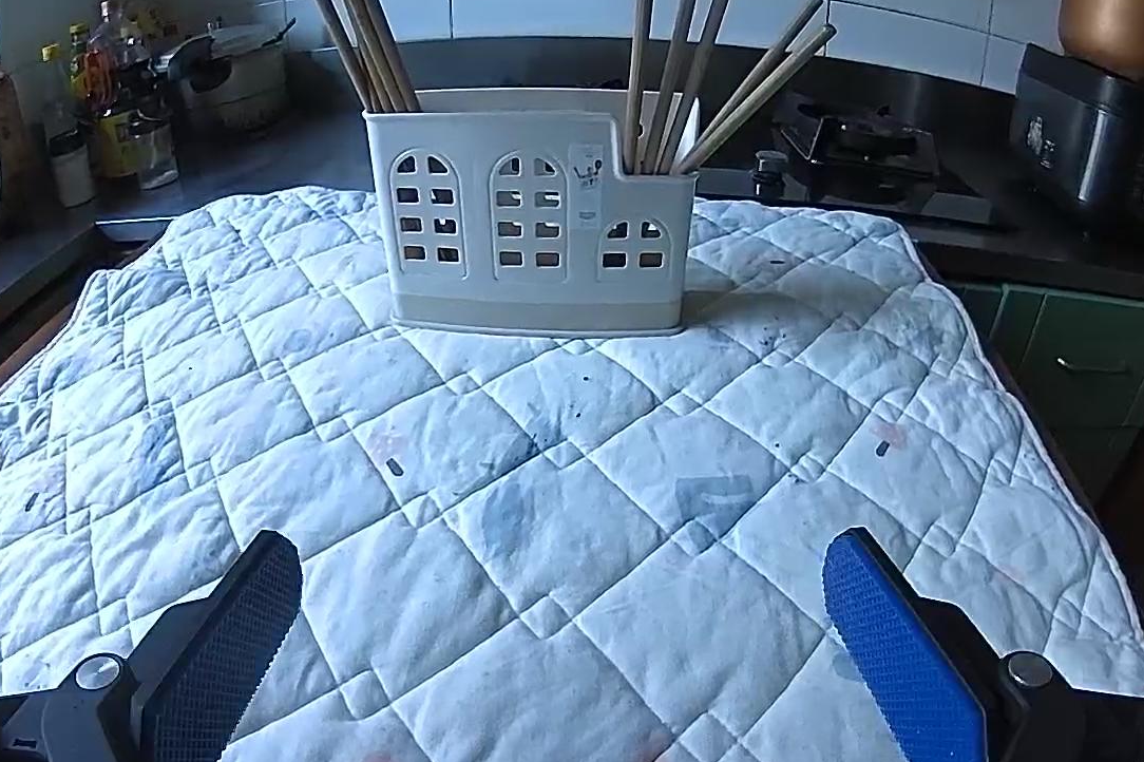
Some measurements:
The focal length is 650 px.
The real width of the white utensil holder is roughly 19 centimetres.
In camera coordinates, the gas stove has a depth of 78 centimetres.
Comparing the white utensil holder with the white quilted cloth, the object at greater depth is the white utensil holder.
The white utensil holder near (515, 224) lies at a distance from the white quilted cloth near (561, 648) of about 24 centimetres.
